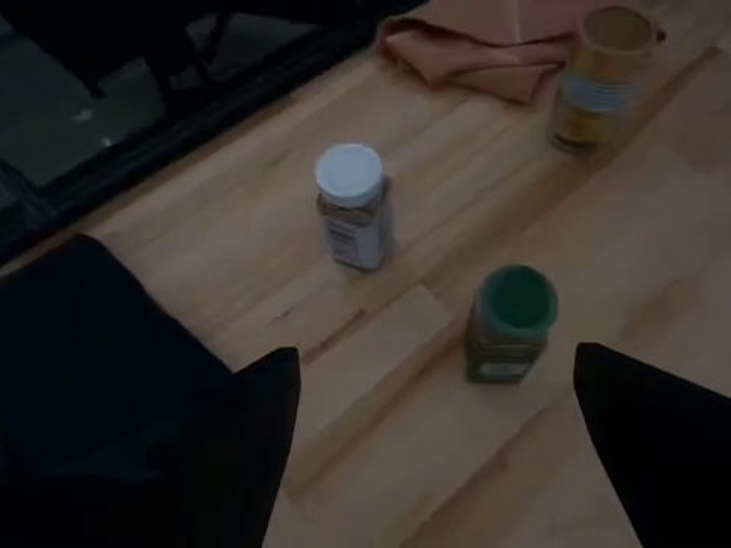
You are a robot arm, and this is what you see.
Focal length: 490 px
- Looking at this photo, what's the depth of the surface at [567, 411] (centimetres)? Round it.
= 35
- camera to the surface at [40, 55] longer than camera to the surface at [121, 169]?
= yes
- The surface at [271, 50] is less than 70 cm from camera, true?
= no
- What's the distance to the surface at [507, 372] from the camera position (centimetres)? Round it.
= 33
- camera to the surface at [153, 122] distance pls
In centimetres, please. Round it.
= 174
- How far off is the surface at [567, 411] from the surface at [40, 55] (centimetres)? Round it.
= 233
- What's the depth of the surface at [151, 82] in this frame (centimetres)? Round it.
= 184
- How distant is the surface at [271, 50] from the surface at [151, 82] (centimetres)? Round it.
= 45
